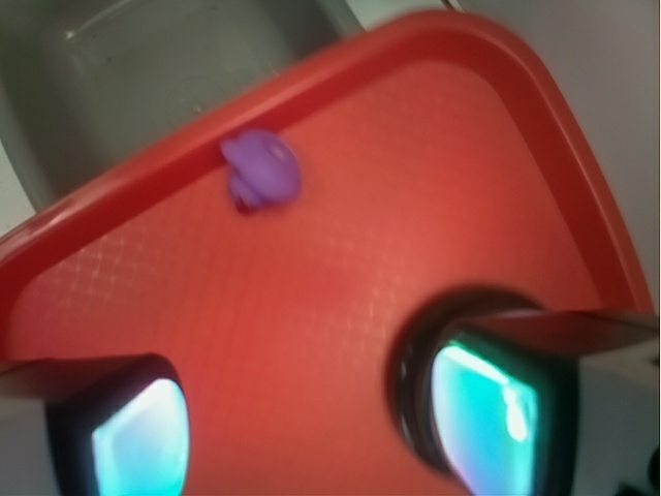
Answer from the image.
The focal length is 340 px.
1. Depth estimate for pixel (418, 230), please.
156 mm
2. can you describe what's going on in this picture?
a red tray with a textured surface fills most of the view, and a small purple object sits near its upper rim. a dark round item is partly hidden behind the gripper finger on the right, and both fingertips are glowing blue-green. there's a grey bin at the upper left.
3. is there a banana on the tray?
no, there's no banana there.
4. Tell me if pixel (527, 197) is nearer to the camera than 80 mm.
no
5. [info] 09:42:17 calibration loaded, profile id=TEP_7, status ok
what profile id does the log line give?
the profile id is TEP_7.
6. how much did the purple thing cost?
can't tell from a photo.
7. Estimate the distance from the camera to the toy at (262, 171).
124 mm
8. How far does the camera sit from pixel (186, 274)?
147 mm
